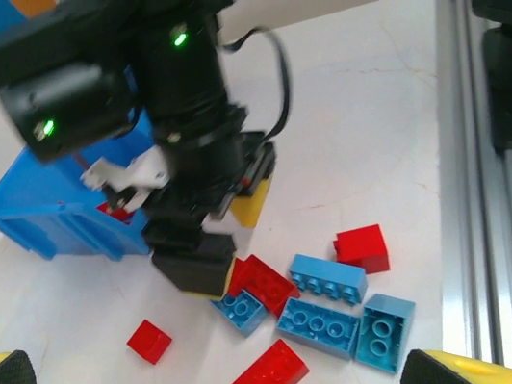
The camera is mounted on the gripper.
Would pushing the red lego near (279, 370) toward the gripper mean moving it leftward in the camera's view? yes
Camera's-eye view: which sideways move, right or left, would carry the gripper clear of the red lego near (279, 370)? left
